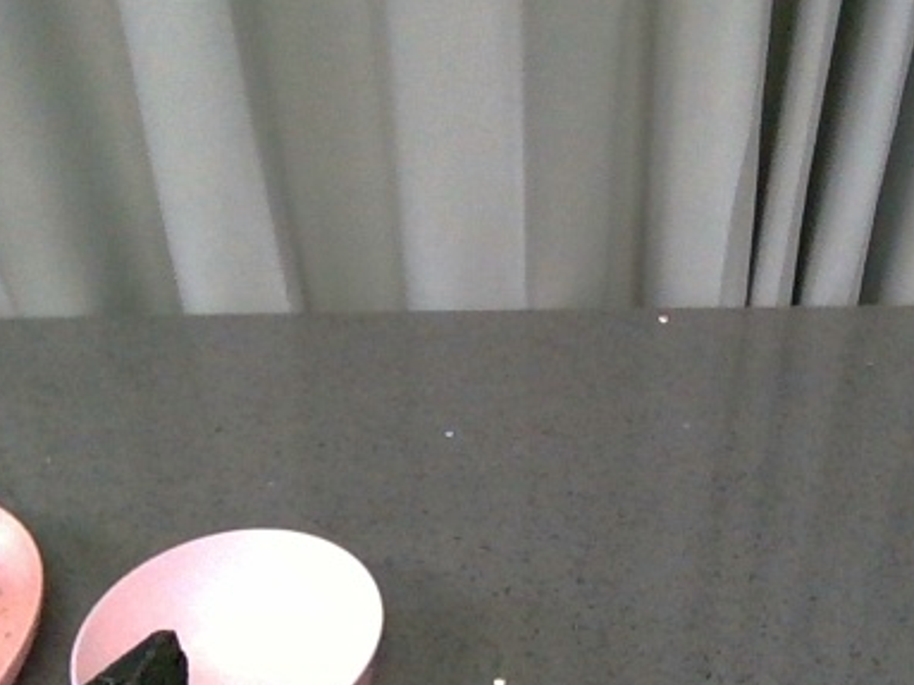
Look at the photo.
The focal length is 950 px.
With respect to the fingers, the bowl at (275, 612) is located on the left.
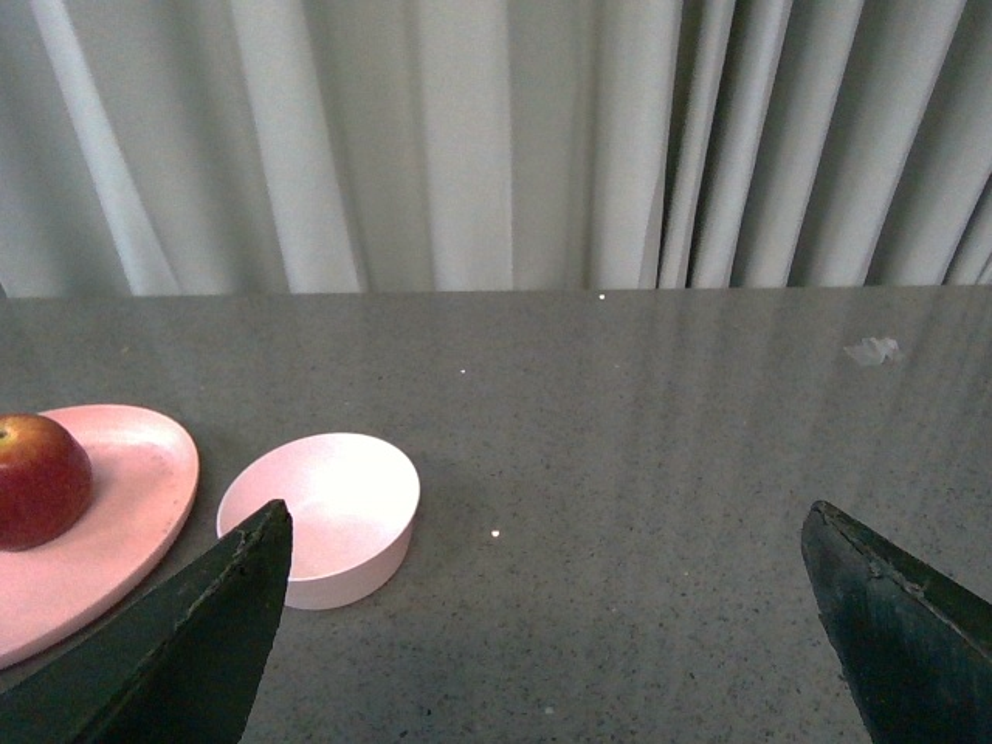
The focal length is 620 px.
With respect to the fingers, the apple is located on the left.
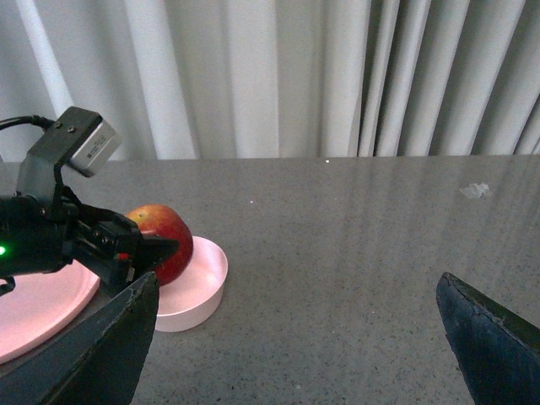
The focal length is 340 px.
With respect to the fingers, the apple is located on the left.
